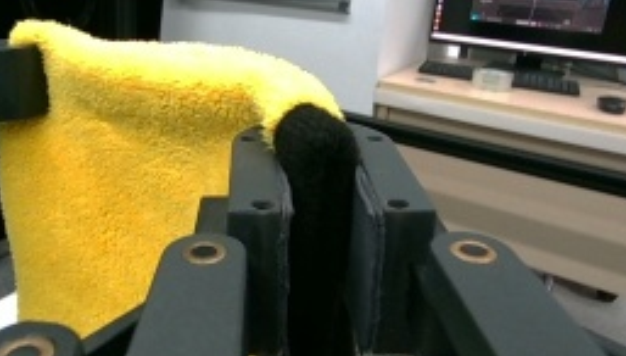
[request] What's the camera depth reading for the surface at (583,76)?
A) 5.6 ft B) 47.0 ft C) 23.2 ft D) 11.4 ft
[reply] A
[request] I want to know how far the surface at (563,3) is from the camera.
A) 2.6 ft B) 5.2 ft
[reply] B
[request] Need to know if the surface at (8,298) is further from the camera than the surface at (32,164).
A) No B) Yes
[reply] B
[request] Looking at this photo, what's the depth of the surface at (585,57)?
A) 5.2 ft B) 2.9 ft
[reply] A
[request] What's the z-distance of the surface at (588,20) from the camera?
A) 5.1 ft B) 3.0 ft C) 8.6 ft D) 1.8 ft
[reply] A
[request] Depth to the surface at (476,210), please.
A) 2.8 ft B) 4.9 ft
[reply] B
[request] How far do you reckon the surface at (563,3) is from the surface at (588,20)?
A) 0.3 ft B) 0.2 ft C) 0.4 ft
[reply] A
